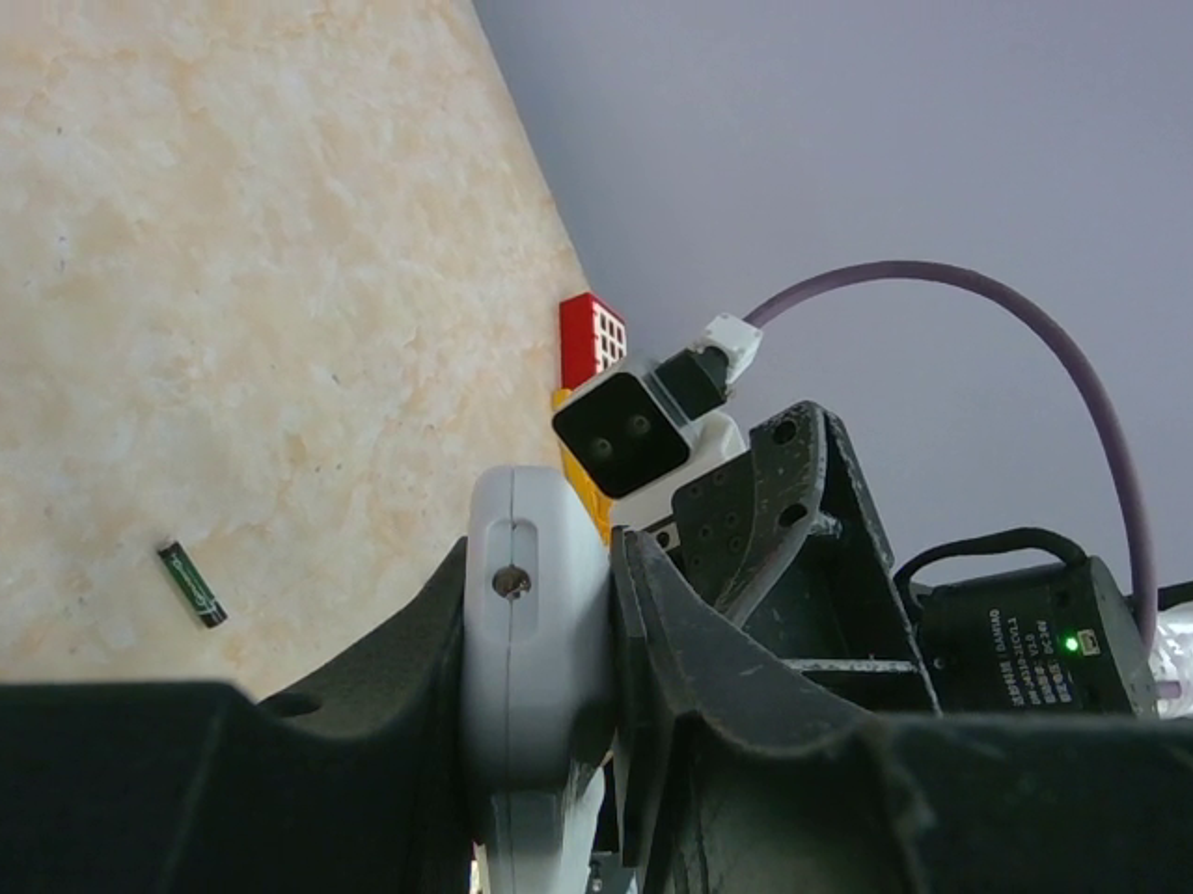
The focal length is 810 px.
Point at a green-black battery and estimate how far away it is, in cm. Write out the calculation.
Position in the image: (176, 559)
Edges: (167, 546), (218, 624)
Size in the image = sqrt((218 - 167)^2 + (624 - 546)^2) = 93 px
Actual size: about 4.2 cm
Depth = focal length * actual size / size in the image = 810 * 4.2 / 93 = 36.6 cm
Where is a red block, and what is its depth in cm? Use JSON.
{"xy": [593, 334], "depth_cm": 70.2}
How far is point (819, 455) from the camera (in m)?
0.216
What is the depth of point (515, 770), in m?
0.097
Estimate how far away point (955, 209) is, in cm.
69.0
